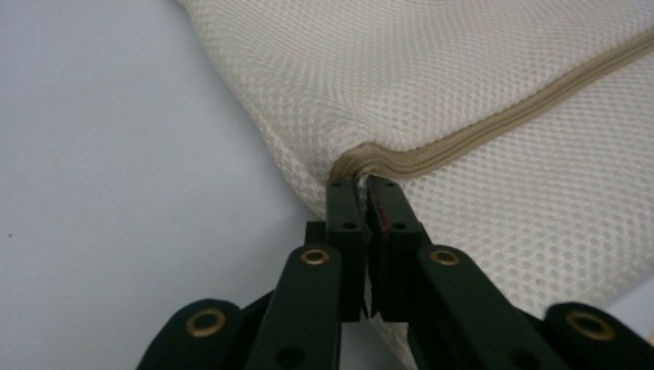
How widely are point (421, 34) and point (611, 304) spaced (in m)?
0.145

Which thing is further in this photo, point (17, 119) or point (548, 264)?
point (17, 119)

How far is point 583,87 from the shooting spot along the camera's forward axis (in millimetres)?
168

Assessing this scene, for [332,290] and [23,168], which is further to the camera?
[23,168]

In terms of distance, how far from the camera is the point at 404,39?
0.177 m

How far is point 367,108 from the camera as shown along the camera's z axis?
0.464 ft

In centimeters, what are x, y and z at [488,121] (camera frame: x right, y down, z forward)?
(7.1, -2.8, 14.6)

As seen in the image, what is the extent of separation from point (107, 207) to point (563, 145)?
18.9cm

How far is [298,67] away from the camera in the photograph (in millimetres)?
156

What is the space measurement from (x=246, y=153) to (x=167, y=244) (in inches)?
1.79

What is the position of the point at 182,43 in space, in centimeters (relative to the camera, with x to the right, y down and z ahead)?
(-7.4, -7.2, 17.0)

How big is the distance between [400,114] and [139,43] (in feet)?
0.446

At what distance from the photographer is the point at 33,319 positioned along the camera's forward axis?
0.105 metres

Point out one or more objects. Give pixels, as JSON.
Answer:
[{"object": "mesh bag", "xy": [463, 93]}]

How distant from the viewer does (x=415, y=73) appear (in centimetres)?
16.2

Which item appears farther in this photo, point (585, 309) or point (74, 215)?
point (74, 215)

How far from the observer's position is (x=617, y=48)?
174 millimetres

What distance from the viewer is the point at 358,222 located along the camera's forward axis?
81 mm
